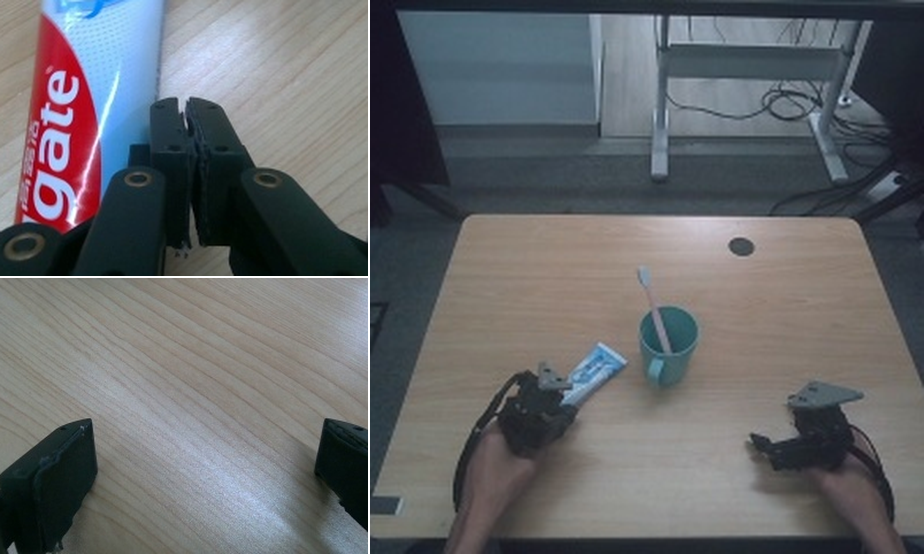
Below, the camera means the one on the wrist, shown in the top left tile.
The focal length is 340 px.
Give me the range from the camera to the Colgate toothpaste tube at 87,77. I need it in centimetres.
10.1 centimetres from the camera.

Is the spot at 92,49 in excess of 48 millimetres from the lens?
Yep.

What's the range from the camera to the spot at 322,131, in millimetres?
Approximately 135 millimetres.

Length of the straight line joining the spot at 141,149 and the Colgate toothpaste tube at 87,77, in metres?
Just about 0.029 metres.

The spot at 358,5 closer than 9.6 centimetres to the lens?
Nope.

